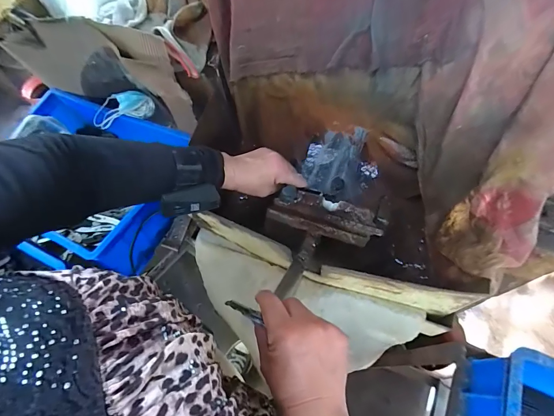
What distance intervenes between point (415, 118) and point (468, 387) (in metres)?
0.436

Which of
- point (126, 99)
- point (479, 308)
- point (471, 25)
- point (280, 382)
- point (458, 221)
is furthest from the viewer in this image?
point (479, 308)

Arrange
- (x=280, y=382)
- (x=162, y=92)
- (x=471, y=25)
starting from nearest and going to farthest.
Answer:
(x=280, y=382)
(x=471, y=25)
(x=162, y=92)

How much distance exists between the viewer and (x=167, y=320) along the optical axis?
0.218 m

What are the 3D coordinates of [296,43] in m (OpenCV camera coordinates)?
(0.028, -0.231, 0.447)

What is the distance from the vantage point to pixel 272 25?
447 millimetres

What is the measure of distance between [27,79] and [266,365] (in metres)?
1.959

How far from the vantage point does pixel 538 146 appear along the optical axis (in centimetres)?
38.2

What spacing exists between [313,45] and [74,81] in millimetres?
530

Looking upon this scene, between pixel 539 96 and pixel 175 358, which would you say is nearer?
pixel 175 358

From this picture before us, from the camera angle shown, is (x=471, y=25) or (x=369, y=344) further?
(x=369, y=344)

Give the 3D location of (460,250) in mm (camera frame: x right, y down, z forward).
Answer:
(254, 59, 441)

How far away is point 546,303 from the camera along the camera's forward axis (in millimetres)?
1133

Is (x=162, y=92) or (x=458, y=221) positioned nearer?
(x=458, y=221)

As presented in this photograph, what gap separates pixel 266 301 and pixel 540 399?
502 millimetres

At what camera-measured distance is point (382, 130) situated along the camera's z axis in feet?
1.639

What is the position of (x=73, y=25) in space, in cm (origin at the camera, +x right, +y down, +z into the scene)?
(-33.9, -30.3, 53.1)

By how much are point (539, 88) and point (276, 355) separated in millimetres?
424

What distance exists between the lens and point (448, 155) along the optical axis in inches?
18.57

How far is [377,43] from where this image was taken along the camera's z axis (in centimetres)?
41.7

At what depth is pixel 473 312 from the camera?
1.151m

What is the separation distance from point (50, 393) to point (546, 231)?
74.0 centimetres

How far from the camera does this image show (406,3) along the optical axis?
39.2 cm
